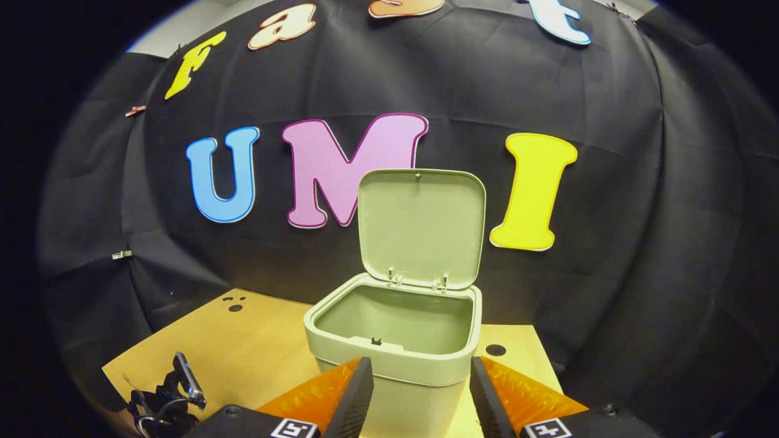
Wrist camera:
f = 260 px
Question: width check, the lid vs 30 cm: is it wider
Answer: Nope.

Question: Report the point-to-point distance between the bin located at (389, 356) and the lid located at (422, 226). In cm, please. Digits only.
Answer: 21.7

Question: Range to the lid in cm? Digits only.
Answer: 37.8

